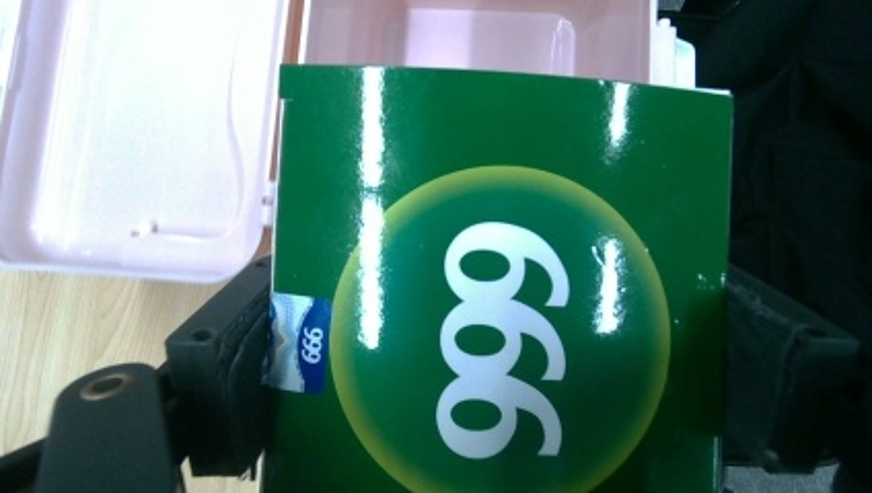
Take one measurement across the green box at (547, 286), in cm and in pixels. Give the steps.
Real size ≈ 7.4 cm
Edges: (273, 277), (723, 292)
Size in pixels = √((723 − 273)² + (292 − 277)²) = 450 px
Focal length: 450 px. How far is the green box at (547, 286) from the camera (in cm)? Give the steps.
Distance = focal length × real size / size in pixels = 450 × 7.4 / 450 = 7.4 cm
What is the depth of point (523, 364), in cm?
7.2
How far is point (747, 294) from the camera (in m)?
0.07
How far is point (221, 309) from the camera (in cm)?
7.0
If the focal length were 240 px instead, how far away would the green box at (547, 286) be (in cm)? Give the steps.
Distance = focal length × real size / size in pixels = 240 × 7.4 / 450 = 3.9 cm
